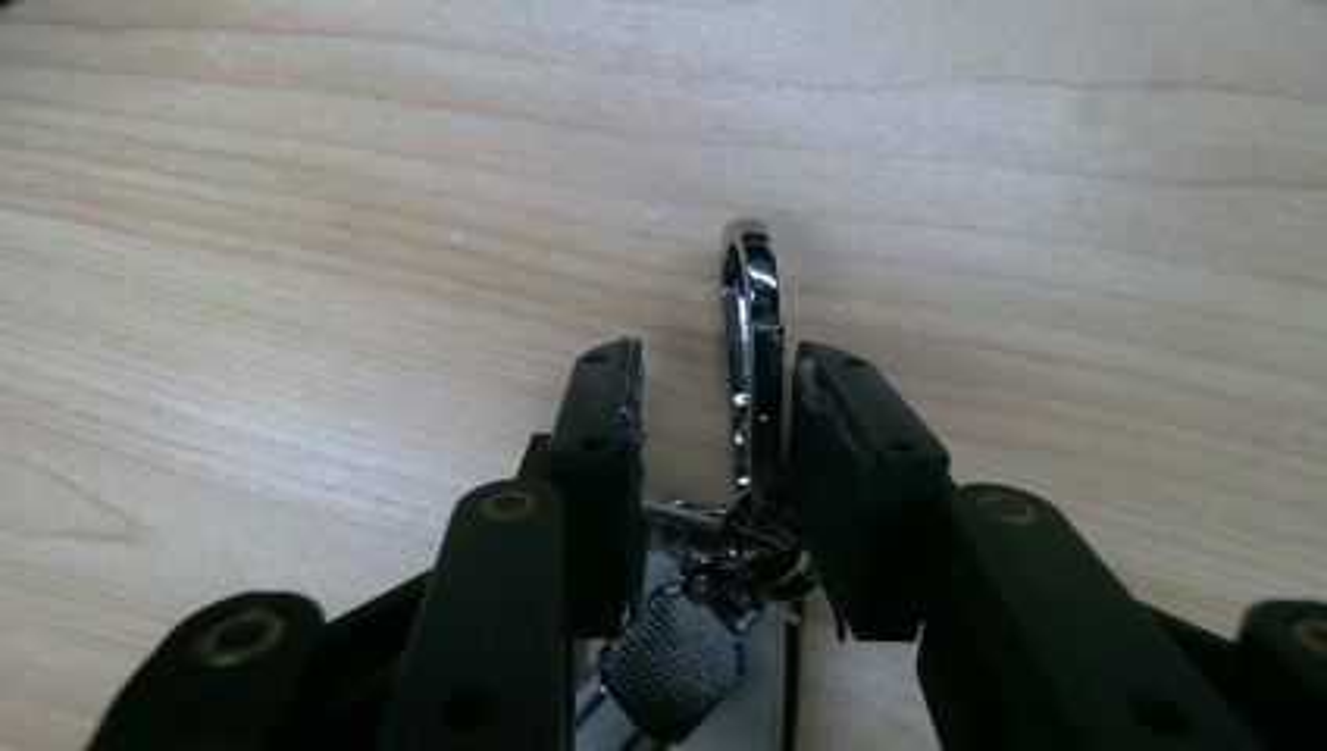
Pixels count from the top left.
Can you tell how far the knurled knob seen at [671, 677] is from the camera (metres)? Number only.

0.080

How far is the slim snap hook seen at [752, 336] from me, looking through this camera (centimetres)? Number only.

9.0

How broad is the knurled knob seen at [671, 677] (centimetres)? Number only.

1.6

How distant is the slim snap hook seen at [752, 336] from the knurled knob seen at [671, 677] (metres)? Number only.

0.043

